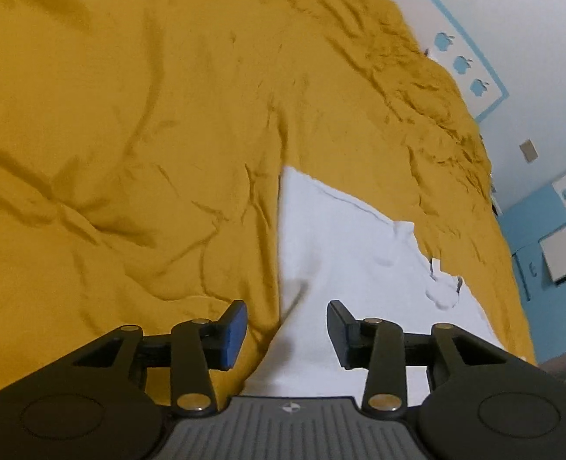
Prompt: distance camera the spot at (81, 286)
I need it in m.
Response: 0.13 m

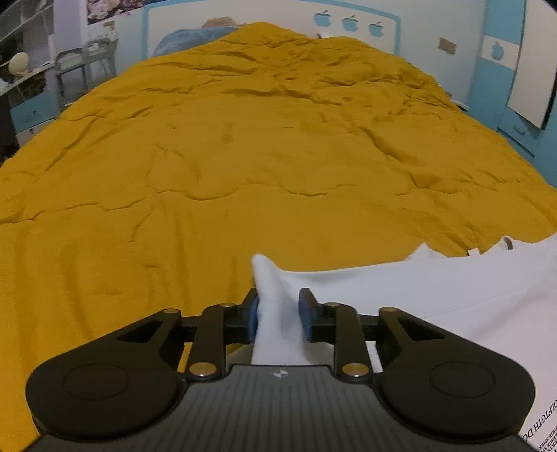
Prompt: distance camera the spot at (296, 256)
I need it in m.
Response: 0.22 m

